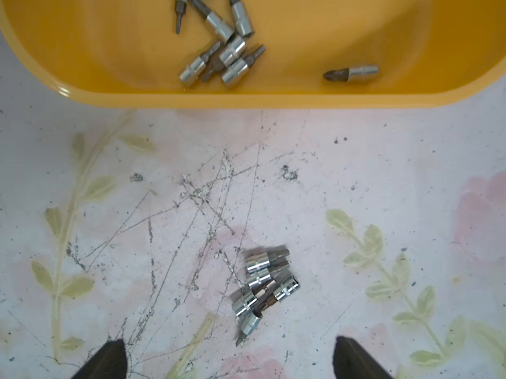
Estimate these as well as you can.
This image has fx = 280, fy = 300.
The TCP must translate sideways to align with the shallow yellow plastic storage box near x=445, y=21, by 129 mm to the right.
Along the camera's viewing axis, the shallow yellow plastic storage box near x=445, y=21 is 164 mm out.
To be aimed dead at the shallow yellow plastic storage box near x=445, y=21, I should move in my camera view up.
